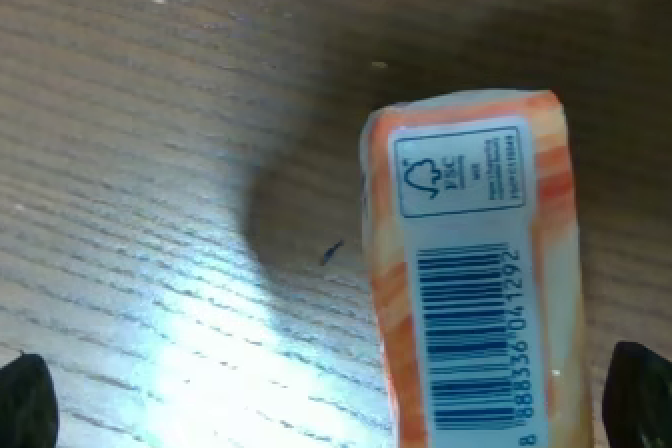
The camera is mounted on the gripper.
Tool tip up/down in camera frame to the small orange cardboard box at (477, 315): Up
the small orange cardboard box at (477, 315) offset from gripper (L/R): 2.1 centimeters to the right
